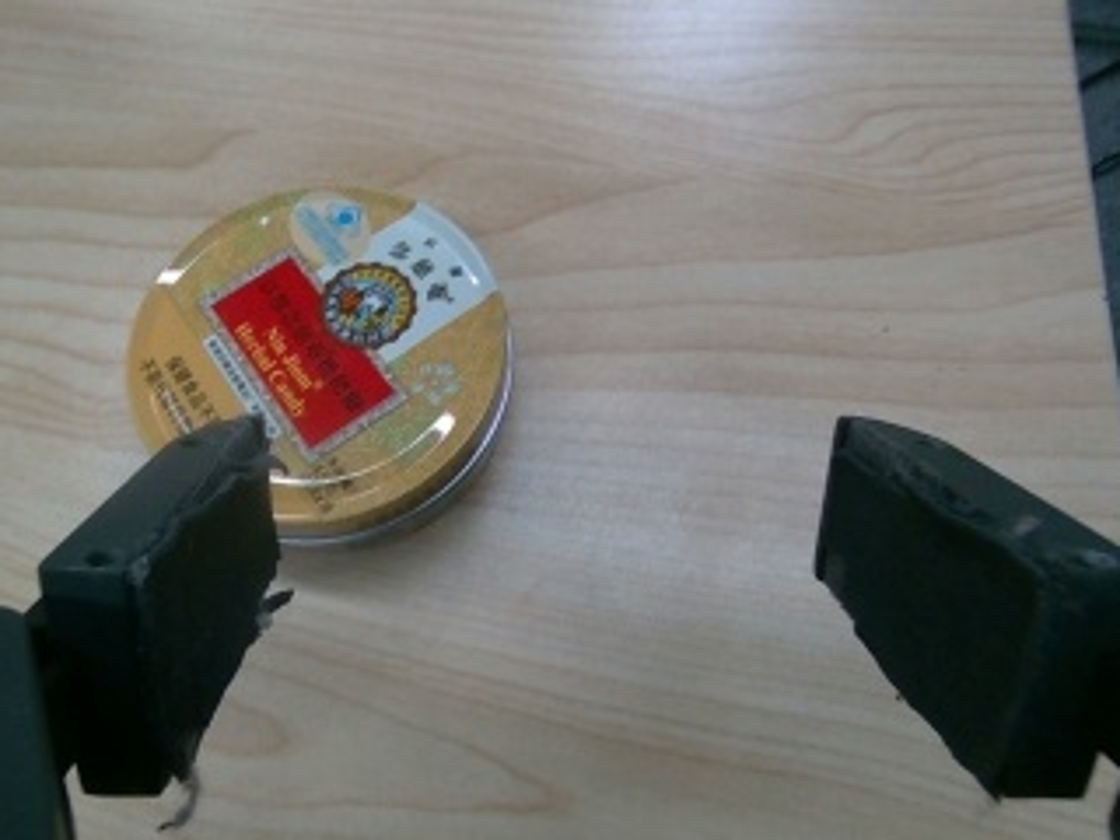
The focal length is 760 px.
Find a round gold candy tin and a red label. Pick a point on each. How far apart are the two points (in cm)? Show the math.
Round gold candy tin: at (323, 313), depth ≈ 14.0 cm
Red label: at (323, 379), depth ≈ 13.4 cm
Difference across the image ≈ 1.3 cm
Depth difference = 14.0 - 13.4 = 0.6 cm
Distance = √(difference across the image² + depth difference²) = √(1.3² + 0.6²) = 1.4 cm
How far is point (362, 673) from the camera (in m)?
0.137
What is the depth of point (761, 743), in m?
0.130
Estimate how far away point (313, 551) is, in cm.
14.6
